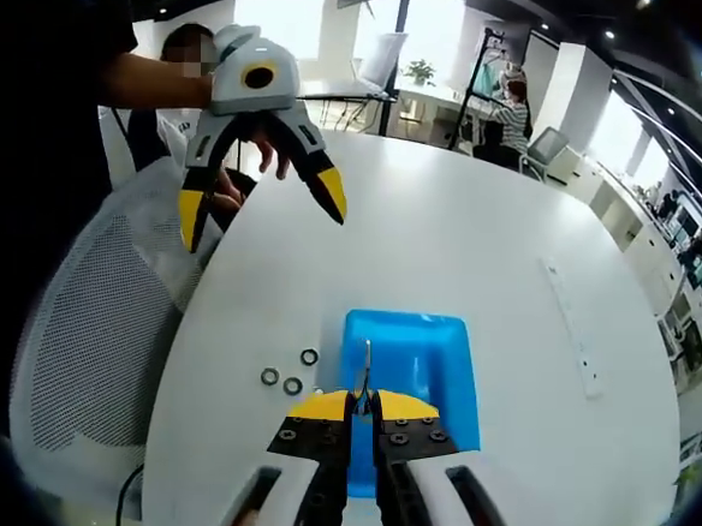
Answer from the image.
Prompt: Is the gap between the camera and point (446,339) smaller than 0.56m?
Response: Yes

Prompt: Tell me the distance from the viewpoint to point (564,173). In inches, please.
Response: 108.1

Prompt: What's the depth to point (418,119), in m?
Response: 2.939

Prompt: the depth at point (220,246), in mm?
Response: 348

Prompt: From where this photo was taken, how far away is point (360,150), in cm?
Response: 61.7

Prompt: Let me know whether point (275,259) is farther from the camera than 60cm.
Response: No

